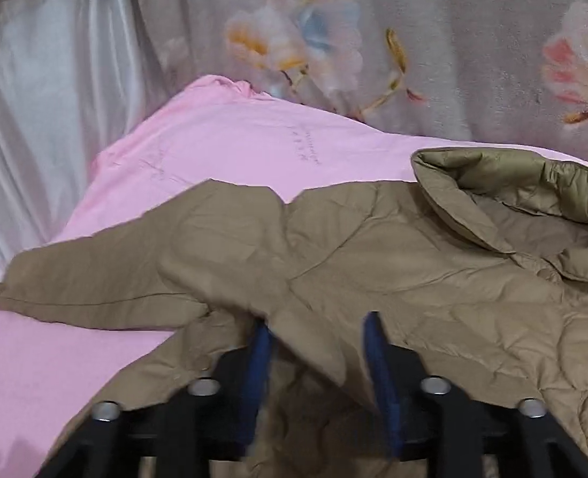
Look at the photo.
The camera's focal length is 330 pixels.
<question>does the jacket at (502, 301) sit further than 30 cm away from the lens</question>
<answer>no</answer>
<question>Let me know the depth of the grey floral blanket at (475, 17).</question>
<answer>30.6 cm</answer>
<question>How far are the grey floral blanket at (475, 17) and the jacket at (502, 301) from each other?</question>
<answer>35.0 cm</answer>
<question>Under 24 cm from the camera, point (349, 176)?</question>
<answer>no</answer>
